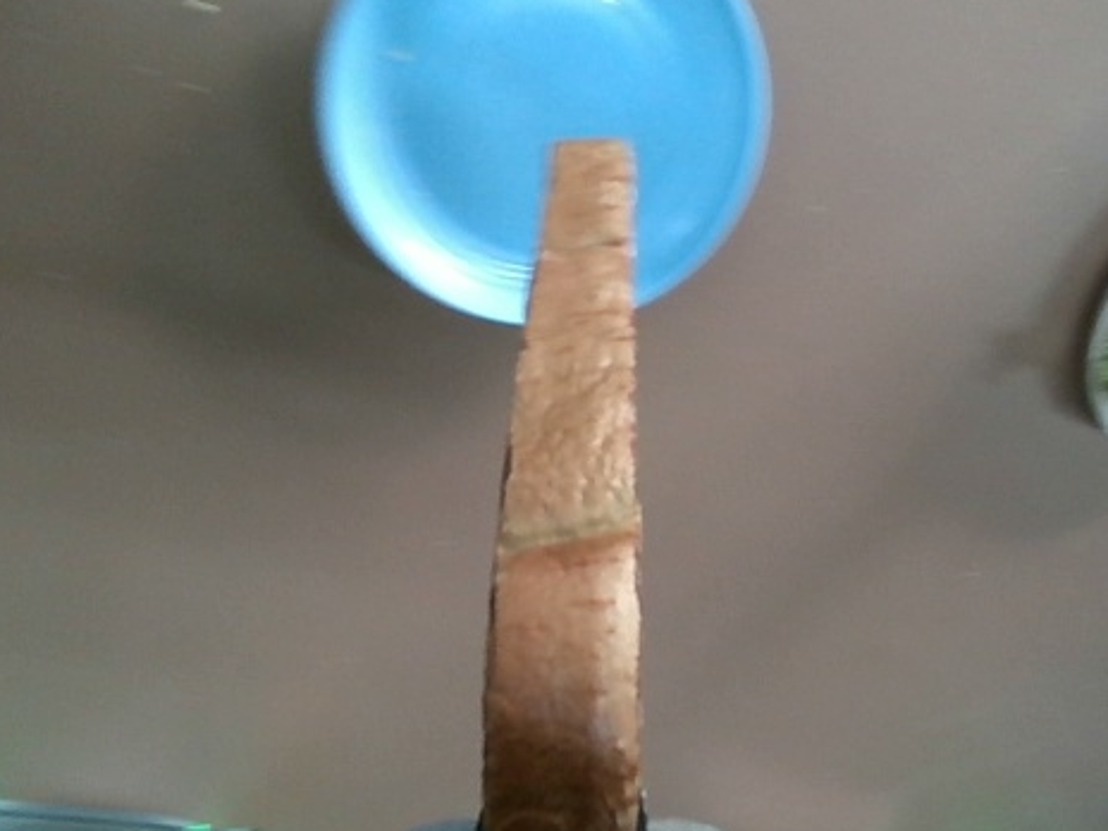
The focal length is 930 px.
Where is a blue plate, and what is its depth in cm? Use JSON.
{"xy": [533, 10], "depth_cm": 40.8}
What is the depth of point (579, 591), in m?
0.113
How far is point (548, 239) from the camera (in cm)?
15.7
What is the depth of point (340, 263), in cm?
45.4
